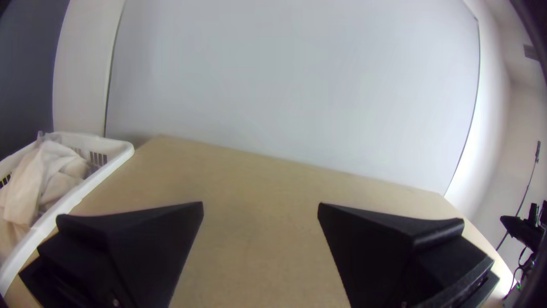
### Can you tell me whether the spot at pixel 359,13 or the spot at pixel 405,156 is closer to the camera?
Pretty sure it's the spot at pixel 359,13.

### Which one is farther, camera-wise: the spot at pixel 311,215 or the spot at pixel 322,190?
I think the spot at pixel 322,190.

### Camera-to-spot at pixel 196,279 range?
Depth: 16.8 centimeters.

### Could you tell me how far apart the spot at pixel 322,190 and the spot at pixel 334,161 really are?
roughly 34.4 centimeters

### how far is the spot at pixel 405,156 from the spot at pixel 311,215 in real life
Close to 68.7 centimeters.

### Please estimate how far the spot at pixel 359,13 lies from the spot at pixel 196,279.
~83.3 centimeters

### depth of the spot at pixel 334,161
It's about 71.3 centimeters away.

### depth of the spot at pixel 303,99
Maybe 62.6 centimeters.

